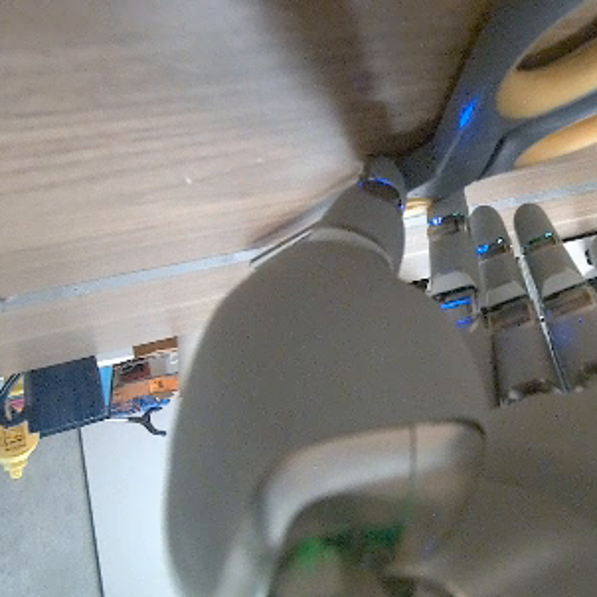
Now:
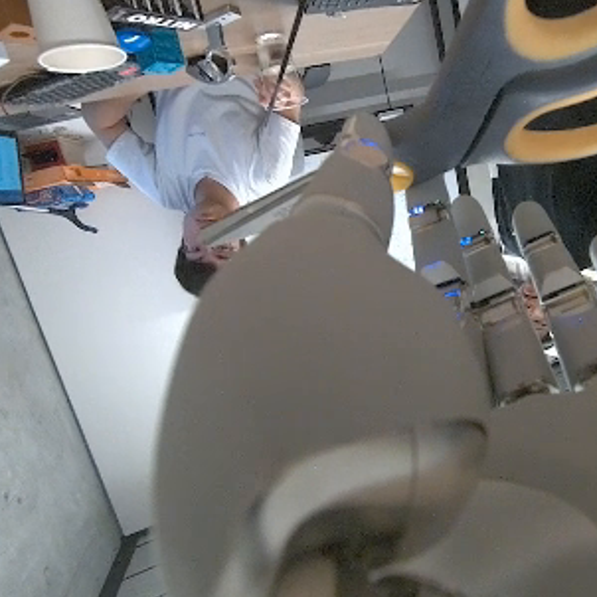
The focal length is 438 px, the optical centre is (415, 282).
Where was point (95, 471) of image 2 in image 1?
out of view
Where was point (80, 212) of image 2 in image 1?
[153, 416]
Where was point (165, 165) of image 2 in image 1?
hidden
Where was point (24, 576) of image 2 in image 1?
out of view
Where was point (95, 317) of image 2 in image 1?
[149, 523]
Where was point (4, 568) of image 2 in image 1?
out of view
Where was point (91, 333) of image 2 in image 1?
[142, 541]
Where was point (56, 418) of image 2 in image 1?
out of view
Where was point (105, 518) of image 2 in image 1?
out of view
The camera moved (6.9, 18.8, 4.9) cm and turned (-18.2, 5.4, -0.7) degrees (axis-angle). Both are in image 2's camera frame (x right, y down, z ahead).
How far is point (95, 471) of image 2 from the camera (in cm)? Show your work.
Same point in image 1: out of view, so can't triangulate
Depth by eye ≈ 206.0 cm
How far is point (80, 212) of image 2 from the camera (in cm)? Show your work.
Same point in image 1: (153, 416)
Lens distortion: small, but non-square pixels can throw off triangulation
Depth by eye ≈ 189.6 cm
